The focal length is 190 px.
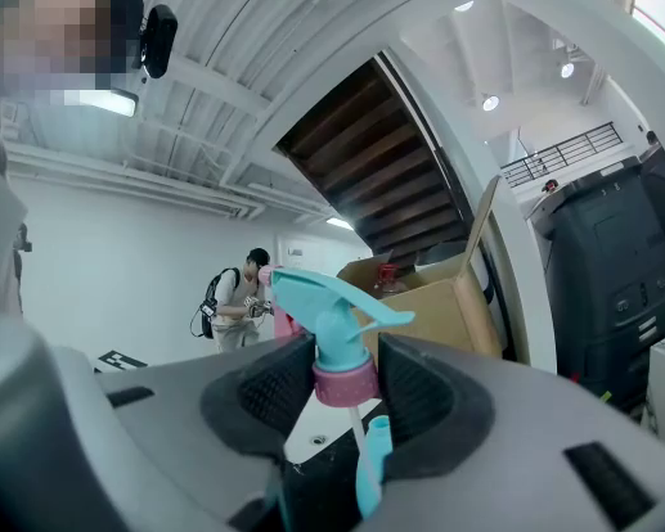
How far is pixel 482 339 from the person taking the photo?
425mm

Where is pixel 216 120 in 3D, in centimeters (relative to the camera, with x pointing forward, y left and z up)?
(140.0, 113.7, 134.5)

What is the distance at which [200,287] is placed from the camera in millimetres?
2174

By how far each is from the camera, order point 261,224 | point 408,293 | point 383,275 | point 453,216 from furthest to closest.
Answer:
point 261,224 > point 453,216 > point 383,275 > point 408,293

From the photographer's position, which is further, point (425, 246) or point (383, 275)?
point (425, 246)

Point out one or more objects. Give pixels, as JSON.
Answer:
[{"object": "thin tube", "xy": [355, 419]}]

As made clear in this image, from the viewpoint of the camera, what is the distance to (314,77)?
1007 millimetres

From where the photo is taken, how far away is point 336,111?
1.36m

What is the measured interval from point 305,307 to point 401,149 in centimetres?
193.8

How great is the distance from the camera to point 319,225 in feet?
12.34

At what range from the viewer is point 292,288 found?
104 mm

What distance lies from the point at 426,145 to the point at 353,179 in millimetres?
840

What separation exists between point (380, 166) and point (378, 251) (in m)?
1.24

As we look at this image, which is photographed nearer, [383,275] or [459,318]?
[459,318]

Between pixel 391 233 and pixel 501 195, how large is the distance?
196.0cm

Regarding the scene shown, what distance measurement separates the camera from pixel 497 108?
320.4 centimetres

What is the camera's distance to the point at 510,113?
3017 mm

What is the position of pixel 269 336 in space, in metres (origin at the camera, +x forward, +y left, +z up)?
(2.593, 0.864, -0.970)
